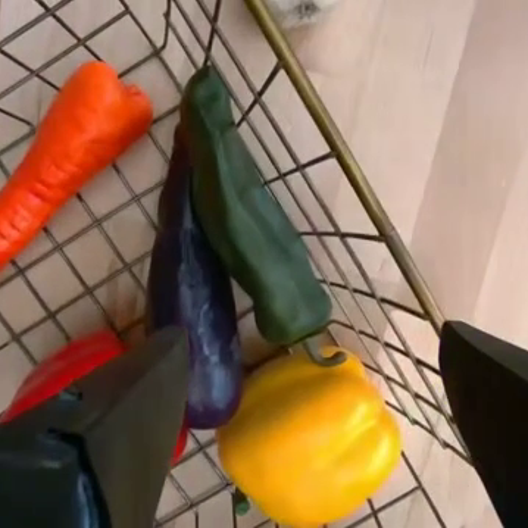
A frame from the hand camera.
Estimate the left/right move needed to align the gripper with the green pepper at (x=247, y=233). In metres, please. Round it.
Estimate: 0.02 metres left.

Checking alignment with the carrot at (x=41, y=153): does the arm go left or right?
Hmm, left.

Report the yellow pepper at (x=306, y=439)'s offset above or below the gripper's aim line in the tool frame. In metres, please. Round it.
Move the gripper 0.09 metres down.

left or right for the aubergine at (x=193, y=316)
I'm going with left.

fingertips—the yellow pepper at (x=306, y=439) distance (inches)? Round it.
I'd put it at 4 inches.

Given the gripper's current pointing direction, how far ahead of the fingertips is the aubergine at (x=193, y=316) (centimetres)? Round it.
Around 9 centimetres to go.

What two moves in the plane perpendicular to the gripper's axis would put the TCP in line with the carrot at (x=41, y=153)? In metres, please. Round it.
You'd move 0.12 metres left and 0.03 metres up.

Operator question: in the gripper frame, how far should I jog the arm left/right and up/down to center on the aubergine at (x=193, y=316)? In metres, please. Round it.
Shift 0.04 metres left and 0.04 metres down.

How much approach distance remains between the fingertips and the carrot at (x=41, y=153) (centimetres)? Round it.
Roughly 13 centimetres ahead of the tips.

